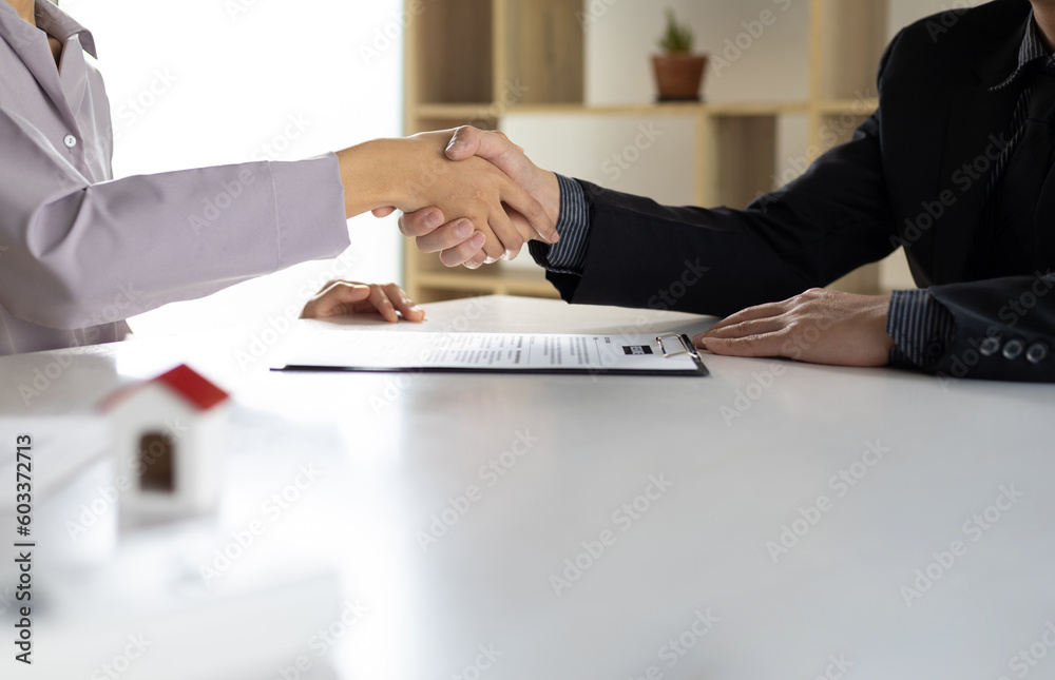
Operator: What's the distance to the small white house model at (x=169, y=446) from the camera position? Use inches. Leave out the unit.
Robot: 29.9
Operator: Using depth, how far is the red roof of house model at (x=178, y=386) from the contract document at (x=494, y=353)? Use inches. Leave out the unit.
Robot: 10.9
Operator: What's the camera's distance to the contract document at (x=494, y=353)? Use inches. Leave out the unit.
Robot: 40.0
